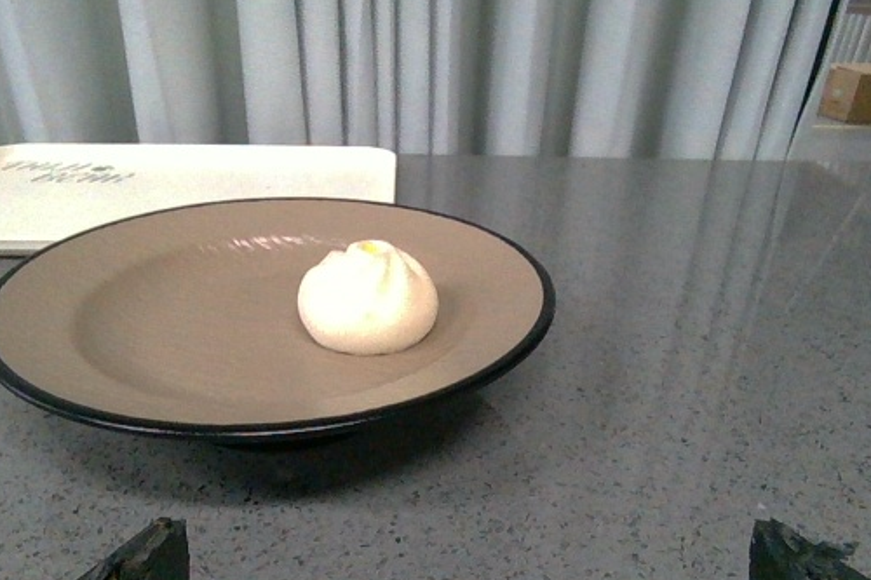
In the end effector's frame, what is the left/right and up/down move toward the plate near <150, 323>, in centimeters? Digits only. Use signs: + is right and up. -11.5, -5.7
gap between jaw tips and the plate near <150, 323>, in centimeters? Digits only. 23.4
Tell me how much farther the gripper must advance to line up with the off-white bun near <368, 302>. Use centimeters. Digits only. 17.2
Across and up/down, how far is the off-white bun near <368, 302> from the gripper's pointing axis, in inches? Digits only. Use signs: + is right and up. -0.8, -1.4
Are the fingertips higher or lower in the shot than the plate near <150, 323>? lower
